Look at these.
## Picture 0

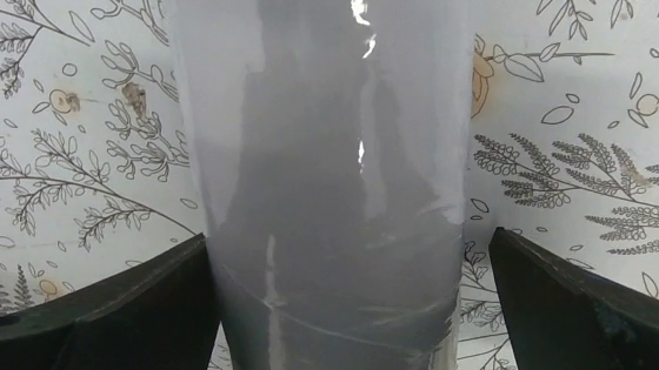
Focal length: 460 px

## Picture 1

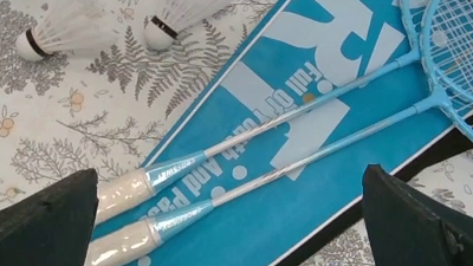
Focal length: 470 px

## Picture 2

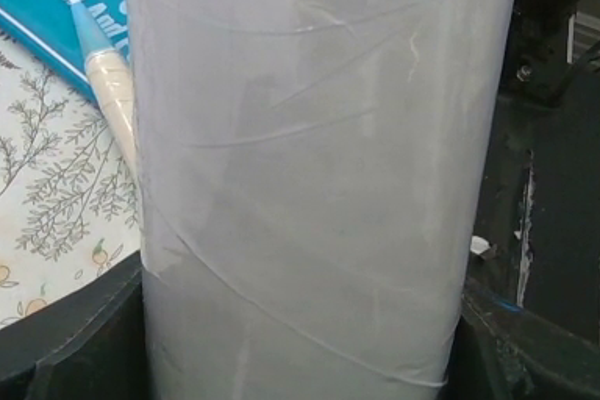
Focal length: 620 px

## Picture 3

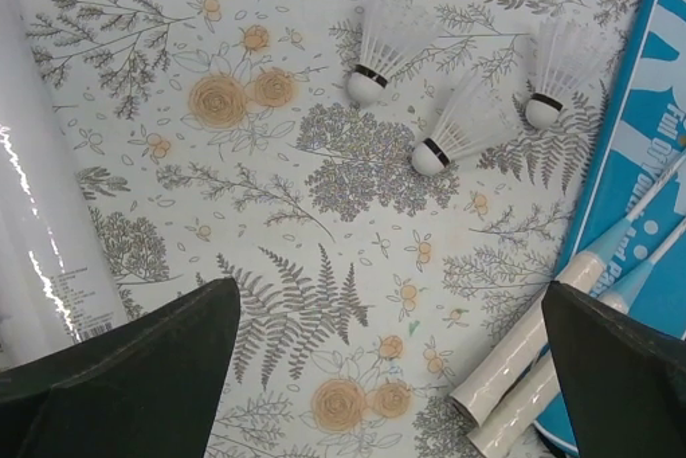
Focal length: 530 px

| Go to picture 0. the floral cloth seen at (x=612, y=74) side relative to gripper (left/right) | right |
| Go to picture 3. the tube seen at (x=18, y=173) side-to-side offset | left 21.3 centimetres |
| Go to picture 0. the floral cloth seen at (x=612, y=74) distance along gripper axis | 2.2 centimetres |
